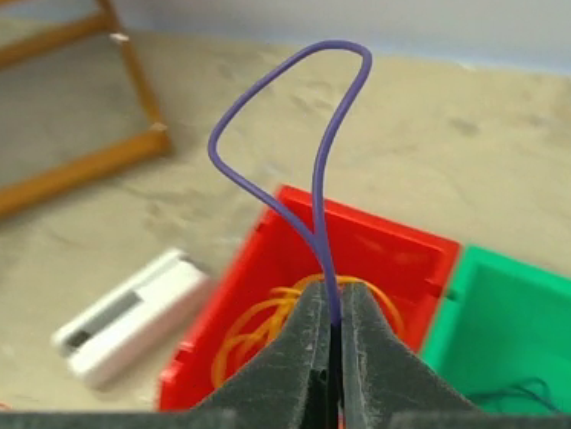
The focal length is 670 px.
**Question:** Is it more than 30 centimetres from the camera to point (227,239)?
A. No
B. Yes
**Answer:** B

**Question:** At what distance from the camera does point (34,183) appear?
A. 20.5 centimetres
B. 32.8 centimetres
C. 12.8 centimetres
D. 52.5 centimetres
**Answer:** D

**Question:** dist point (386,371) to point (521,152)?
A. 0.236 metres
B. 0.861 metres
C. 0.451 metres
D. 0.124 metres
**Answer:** C

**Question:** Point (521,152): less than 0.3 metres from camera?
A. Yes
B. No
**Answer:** B

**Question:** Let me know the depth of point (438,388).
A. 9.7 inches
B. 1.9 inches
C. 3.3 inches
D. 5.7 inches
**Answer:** C

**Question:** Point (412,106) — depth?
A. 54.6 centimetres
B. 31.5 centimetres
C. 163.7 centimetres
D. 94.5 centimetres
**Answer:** A

